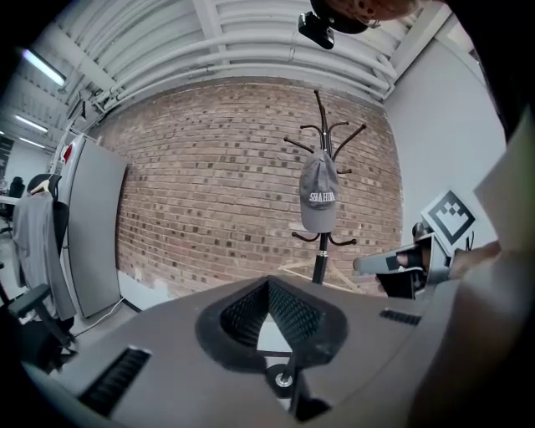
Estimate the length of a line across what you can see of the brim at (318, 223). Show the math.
Physical size ≈ 7.8 cm
Endpoints: (318, 210), (318, 233)
Size in pixels = 233 - 210 = 23 px
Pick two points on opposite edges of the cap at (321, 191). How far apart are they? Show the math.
Physical size ≈ 12.9 cm
Endpoints: (299, 191), (337, 191)
Size in pixels = 337 - 299 = 38 px
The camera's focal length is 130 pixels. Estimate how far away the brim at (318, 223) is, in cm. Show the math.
Distance = focal length * physical size / size in pixels = 130 * 7.8 / 23 = 44.1 cm
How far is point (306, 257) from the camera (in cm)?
83.2
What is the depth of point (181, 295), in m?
0.808
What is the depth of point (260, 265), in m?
0.829
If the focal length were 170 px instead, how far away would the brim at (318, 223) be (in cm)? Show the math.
Distance = focal length * physical size / size in pixels = 170 * 7.8 / 23 = 57.7 cm
